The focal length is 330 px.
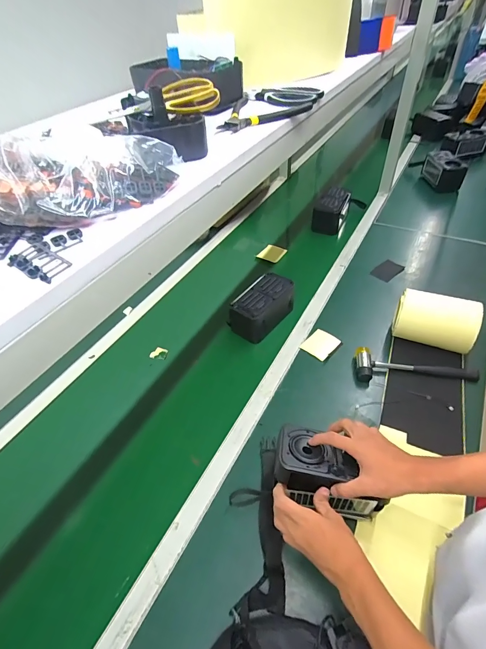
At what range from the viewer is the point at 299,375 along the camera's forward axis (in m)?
0.763

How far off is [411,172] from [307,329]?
0.952m

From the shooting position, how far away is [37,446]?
0.712m

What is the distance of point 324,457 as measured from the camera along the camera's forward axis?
52.1 centimetres

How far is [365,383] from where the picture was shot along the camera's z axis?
73.3 centimetres

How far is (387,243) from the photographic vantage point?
1086mm

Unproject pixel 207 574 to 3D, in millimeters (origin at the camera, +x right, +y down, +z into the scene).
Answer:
(-55, 392, 519)

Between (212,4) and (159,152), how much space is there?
1.469 feet

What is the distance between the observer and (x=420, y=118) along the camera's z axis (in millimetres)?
1545

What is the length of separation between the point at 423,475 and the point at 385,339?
0.421 meters

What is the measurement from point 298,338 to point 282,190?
3.001ft

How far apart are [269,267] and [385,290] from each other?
1.182 feet

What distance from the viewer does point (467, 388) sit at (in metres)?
0.702

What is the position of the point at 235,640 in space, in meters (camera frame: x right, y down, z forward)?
(-0.010, 0.436, 0.457)

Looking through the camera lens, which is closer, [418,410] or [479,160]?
[418,410]

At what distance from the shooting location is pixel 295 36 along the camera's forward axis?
2.014ft

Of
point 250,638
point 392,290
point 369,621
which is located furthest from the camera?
point 392,290

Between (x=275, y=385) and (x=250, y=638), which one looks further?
(x=275, y=385)

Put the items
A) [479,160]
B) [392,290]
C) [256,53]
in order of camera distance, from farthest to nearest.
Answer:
[479,160] → [392,290] → [256,53]

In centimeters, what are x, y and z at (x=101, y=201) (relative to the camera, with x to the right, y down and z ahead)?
(-12.6, -10.9, 29.4)

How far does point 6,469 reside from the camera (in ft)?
2.225

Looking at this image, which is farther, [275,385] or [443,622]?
[275,385]

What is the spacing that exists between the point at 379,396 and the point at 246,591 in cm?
42.9
